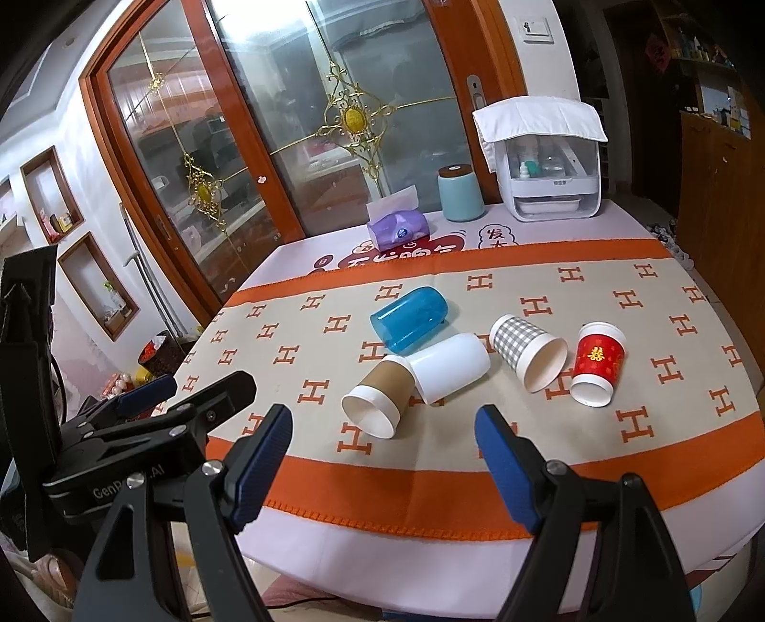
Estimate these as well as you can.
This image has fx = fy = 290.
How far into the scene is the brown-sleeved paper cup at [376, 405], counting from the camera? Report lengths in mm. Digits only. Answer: 298
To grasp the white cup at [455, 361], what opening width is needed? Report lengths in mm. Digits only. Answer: 60
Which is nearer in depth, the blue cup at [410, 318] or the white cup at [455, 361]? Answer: white cup
